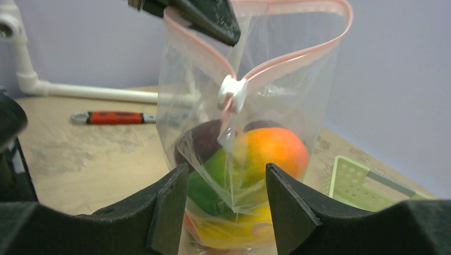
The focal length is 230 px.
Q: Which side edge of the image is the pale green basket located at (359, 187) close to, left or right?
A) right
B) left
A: A
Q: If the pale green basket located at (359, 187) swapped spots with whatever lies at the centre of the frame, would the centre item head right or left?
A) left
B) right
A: B
